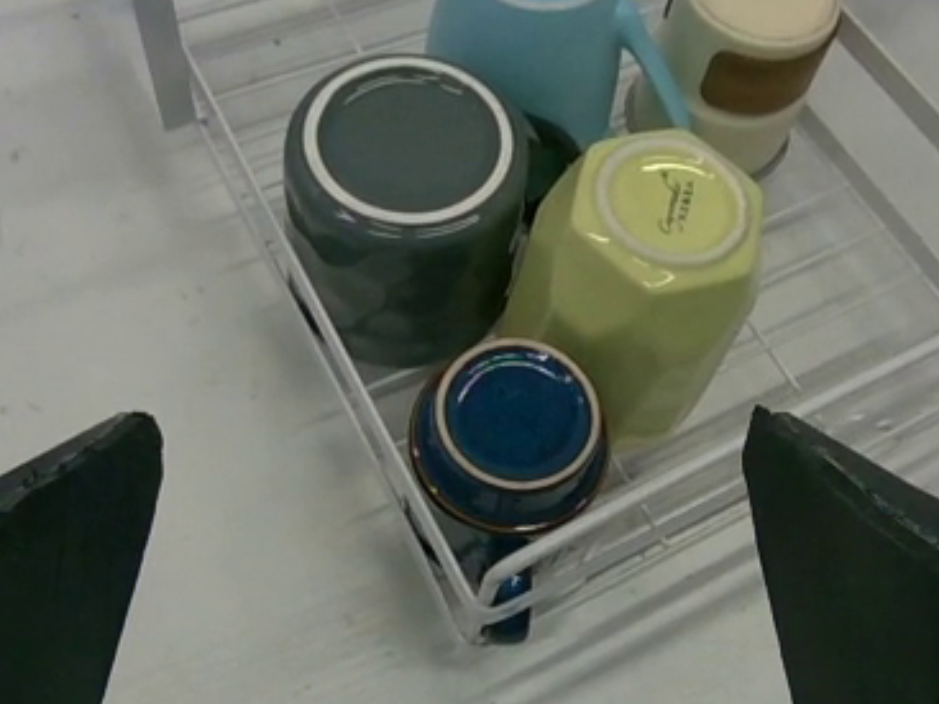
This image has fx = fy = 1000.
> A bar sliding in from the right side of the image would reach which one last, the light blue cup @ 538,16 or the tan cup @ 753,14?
the light blue cup
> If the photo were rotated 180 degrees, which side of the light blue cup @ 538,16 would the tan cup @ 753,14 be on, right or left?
left
